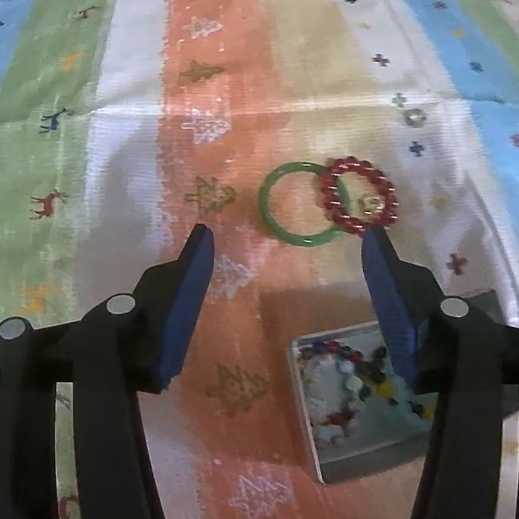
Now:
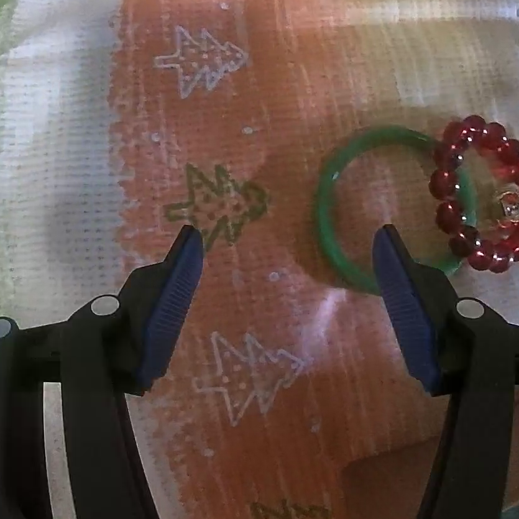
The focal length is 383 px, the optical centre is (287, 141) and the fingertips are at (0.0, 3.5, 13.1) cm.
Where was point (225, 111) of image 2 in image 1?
[217, 151]
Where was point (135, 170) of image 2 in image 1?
[169, 176]
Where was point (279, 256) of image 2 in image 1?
[241, 219]
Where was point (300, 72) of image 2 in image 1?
[256, 135]
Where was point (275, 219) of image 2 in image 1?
[240, 203]
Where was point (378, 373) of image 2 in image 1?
[296, 287]
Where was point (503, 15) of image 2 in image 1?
[381, 102]
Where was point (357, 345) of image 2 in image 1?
[283, 269]
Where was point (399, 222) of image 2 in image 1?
[306, 209]
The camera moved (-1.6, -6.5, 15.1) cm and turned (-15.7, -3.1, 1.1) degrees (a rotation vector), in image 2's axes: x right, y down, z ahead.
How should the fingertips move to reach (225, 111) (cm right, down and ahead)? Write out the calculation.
Match in image 1: (217, 151)
Lens distortion: small
Without the rotation = (217, 151) rotated by (15.7, 3.1, -1.1) degrees = (236, 46)
Disparity in y = 46 - 111 = -65 px
Pixels from centre = 46 - 141 = -95 px
Depth = (focal length * move down - pixels from centre * move ahead) / disparity = (383 * (-6.5) - (-95) * 15.1) / (-65) = (-2489.5 - (-1434.5)) / (-65) = -1055 / (-65) = 16.2 cm
Right of the camera = (x - centre x) * depth / focal length = (225 - 287) * 16.2 / 383 = -2.6 cm
Down from the camera = (y - centre y) * depth / focal length = (111 - 141) * 16.2 / 383 = -1.3 cm
From the fingertips = (right, down, depth) - fingertips = (-2.6, -1.3, 16.2) - (0.0, 3.5, 13.1) = (-2.6, -4.8, 3.1) cm
Between the fingers? no
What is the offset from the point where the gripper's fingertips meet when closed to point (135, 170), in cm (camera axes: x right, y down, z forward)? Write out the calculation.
Match in image 1: (169, 176)
Lens distortion: small
Without the rotation = (169, 176) rotated by (15.7, 3.1, -1.1) degrees = (190, 72)
Disparity in y = 72 - 170 = -98 px
Pixels from centre = 72 - 141 = -69 px
Depth = (focal length * move down - pixels from centre * move ahead) / disparity = (383 * (-6.5) - (-69) * 15.1) / (-98) = (-2489.5 - (-1041.9)) / (-98) = -1447.6 / (-98) = 14.8 cm
Right of the camera ~ -6.2 cm
Down from the camera ~ 1.2 cm
From the fingertips = (right, down, depth) - fingertips = (-6.2, 1.2, 14.8) - (0.0, 3.5, 13.1) = (-6.2, -2.3, 1.7) cm
Between the fingers? no
